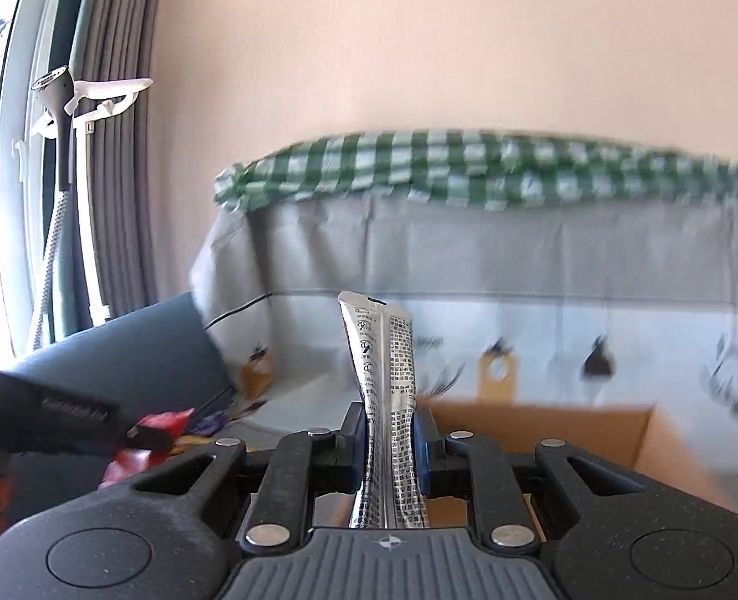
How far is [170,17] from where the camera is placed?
2.923 ft

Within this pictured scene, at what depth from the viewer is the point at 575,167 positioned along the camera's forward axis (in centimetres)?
60.7

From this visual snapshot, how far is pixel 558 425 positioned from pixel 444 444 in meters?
0.343

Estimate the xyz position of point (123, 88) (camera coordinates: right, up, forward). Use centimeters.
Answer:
(-48.4, 41.7, 62.9)

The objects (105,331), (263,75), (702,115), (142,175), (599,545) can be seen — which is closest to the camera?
(599,545)

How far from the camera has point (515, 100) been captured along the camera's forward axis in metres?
0.735

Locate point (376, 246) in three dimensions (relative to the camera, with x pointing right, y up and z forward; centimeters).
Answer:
(1.2, 9.1, 69.4)

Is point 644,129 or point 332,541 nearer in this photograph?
point 332,541

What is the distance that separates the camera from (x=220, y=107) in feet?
3.027

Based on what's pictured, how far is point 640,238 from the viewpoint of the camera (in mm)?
581

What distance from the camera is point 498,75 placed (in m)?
0.740

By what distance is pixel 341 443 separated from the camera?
9.8 centimetres

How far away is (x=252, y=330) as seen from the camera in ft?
2.149

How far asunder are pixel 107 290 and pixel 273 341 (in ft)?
1.849

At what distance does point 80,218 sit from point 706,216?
1.235 metres

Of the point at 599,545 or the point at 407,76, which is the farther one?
the point at 407,76

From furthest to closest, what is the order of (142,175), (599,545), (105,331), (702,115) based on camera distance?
(142,175), (702,115), (105,331), (599,545)

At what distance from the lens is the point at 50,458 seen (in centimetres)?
30.5

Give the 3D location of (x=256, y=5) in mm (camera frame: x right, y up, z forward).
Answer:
(-299, 759, 843)

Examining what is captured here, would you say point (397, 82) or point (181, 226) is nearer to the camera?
point (397, 82)

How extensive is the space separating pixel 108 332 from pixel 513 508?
1.936 ft

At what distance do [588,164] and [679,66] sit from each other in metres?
0.422

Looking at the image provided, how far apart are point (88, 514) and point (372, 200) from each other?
675 millimetres
